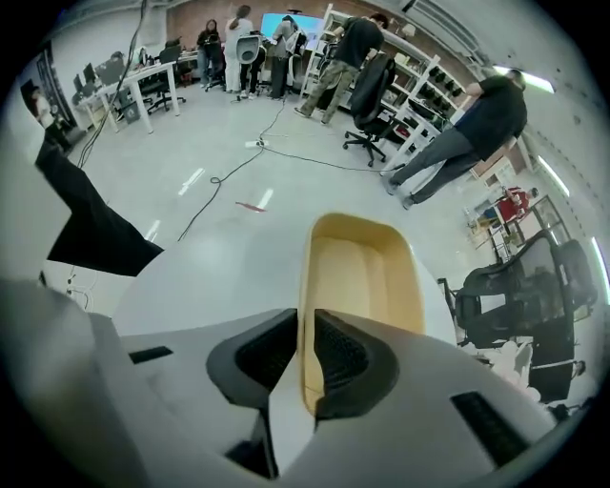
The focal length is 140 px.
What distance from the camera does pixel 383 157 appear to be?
5.384 feet

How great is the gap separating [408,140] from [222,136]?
1.922 metres

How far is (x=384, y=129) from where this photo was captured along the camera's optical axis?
1231 mm

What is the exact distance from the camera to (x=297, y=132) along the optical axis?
1.498m

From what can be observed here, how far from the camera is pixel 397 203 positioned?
4.631ft

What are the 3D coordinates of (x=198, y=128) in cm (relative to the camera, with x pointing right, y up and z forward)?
(-126.2, 133.9, 119.7)

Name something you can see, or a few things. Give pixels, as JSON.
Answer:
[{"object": "white table", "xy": [219, 266]}]

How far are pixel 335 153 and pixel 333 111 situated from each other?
0.860m

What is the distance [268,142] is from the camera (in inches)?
51.03

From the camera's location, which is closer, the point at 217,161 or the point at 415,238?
the point at 217,161

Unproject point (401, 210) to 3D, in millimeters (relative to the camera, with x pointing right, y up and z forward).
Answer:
(1041, 346, 1387)

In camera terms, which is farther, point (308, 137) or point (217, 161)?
point (308, 137)

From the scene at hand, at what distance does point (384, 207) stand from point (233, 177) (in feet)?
4.607

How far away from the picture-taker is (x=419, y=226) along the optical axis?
138.1cm

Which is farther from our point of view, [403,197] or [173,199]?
[403,197]

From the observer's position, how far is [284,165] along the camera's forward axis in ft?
3.938

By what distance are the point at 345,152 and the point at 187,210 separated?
1.723 m

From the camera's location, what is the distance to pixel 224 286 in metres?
0.346
